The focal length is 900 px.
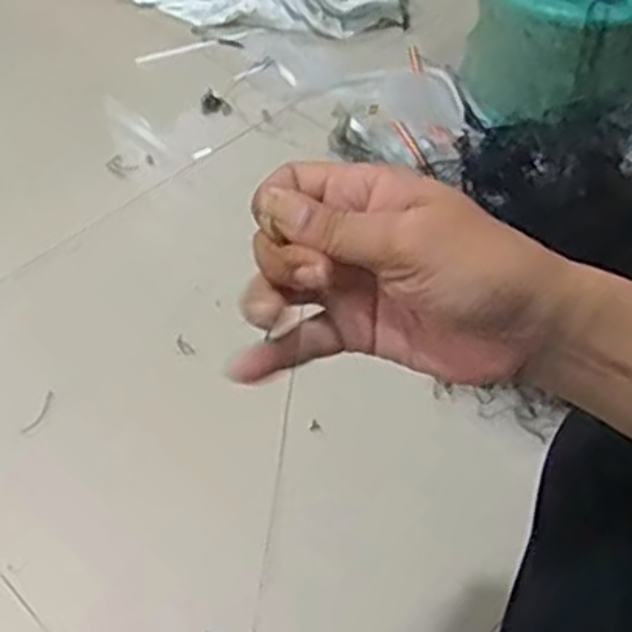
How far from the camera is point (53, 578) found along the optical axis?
733 mm

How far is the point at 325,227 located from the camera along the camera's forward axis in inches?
14.98

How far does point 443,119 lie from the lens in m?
1.08

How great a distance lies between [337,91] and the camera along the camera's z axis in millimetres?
1139

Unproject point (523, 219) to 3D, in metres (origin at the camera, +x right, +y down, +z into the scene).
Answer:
(0.211, -0.099, 0.913)

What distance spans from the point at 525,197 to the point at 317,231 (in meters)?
0.58

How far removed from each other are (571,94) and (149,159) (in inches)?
19.24

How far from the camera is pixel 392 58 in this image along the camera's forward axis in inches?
46.84

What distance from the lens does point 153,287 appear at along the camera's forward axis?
93.2 centimetres

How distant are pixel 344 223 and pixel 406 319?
5.3 cm

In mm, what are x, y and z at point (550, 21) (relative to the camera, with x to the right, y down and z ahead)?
(247, -312, 947)

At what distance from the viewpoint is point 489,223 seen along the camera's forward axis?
38.1cm

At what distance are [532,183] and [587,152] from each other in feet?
0.25

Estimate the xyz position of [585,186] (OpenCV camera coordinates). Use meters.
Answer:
(0.276, -0.133, 0.919)

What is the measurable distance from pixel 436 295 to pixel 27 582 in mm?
512

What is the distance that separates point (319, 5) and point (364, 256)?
92.5 cm

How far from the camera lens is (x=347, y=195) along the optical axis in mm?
390

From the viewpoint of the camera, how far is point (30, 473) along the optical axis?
2.620 feet
